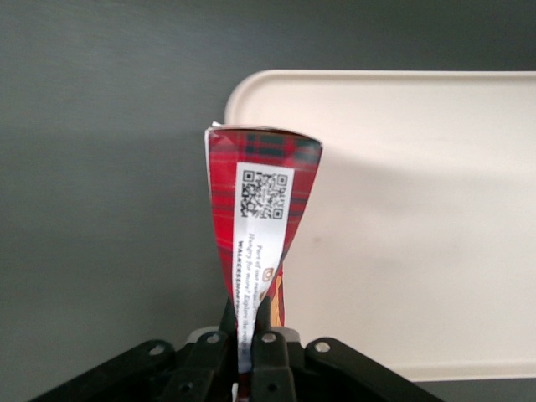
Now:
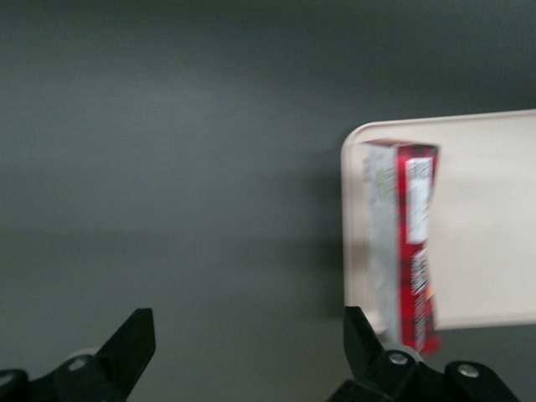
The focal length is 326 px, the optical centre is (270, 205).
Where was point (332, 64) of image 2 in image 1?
out of view
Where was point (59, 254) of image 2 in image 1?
out of view
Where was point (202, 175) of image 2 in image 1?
[14, 137]
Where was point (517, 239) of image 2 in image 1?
[486, 261]
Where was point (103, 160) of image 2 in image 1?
out of view
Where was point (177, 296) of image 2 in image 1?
out of view
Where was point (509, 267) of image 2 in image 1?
[472, 300]
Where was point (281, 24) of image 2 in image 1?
out of view
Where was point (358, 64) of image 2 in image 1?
out of view
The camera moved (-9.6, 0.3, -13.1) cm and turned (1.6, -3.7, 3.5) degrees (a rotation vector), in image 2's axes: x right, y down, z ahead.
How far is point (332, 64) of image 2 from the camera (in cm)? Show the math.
In image 1: out of view, so can't triangulate
Depth ≈ 35.7 cm
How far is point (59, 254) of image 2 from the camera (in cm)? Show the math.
In image 1: out of view, so can't triangulate
Depth ≈ 40.7 cm
